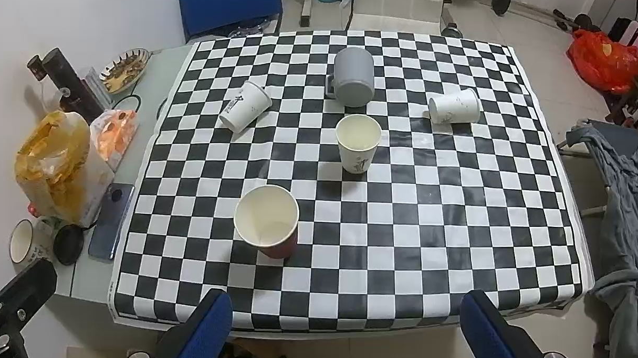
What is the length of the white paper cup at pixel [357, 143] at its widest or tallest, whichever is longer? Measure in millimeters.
99 millimetres
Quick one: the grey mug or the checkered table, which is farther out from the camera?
the grey mug
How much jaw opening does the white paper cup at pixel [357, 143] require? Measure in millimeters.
63 millimetres
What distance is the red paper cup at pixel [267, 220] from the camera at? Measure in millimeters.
422 millimetres
